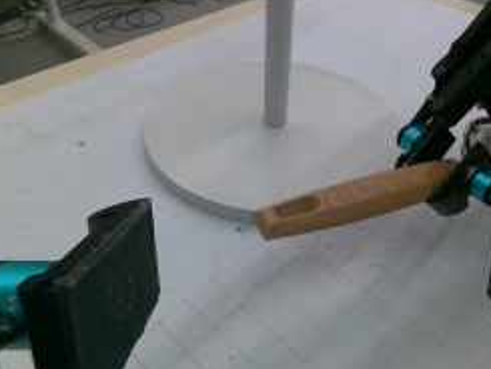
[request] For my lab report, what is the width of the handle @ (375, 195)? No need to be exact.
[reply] Something like 2 cm.
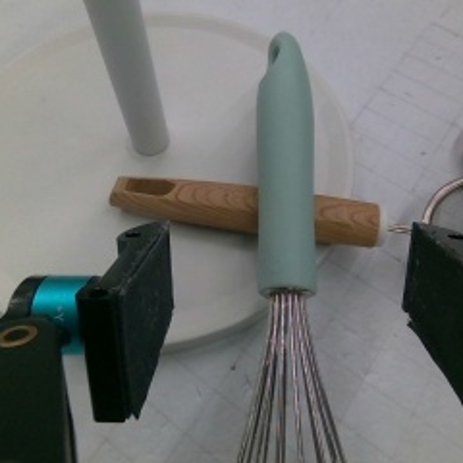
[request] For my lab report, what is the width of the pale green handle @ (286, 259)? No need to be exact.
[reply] Something like 2 cm.
